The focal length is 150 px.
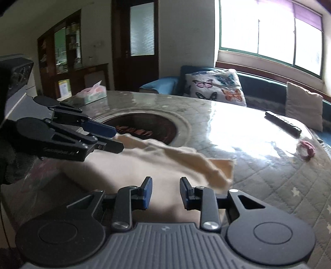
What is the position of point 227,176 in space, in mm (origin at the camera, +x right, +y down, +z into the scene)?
(96, 52, 225)

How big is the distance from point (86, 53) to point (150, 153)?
305.5cm

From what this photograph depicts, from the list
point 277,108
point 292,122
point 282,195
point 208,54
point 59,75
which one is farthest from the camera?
point 59,75

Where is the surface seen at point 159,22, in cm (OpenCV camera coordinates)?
(-8.7, -169.7, 165.7)

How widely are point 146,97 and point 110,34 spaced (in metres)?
2.256

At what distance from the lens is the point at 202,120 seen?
1.447 feet

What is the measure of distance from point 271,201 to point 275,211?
0.186 m

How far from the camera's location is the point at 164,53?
6.243 feet

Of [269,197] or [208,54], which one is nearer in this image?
[269,197]

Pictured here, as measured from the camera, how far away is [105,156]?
24.8 cm

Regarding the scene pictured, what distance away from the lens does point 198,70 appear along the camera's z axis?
172.6 centimetres

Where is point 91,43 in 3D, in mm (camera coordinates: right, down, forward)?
(-1403, -1868, 2164)

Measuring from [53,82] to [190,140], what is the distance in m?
2.836

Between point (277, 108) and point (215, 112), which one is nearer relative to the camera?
point (215, 112)

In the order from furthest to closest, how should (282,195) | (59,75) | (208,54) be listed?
(59,75)
(208,54)
(282,195)

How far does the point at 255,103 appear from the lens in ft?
5.231

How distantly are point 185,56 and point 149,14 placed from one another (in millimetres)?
1103

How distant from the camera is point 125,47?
2.242 meters

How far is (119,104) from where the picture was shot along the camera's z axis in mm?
572

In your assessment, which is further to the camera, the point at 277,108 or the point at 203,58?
the point at 203,58

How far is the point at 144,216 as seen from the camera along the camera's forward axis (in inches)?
5.50

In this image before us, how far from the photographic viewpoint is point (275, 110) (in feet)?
4.955

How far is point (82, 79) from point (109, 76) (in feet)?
2.229
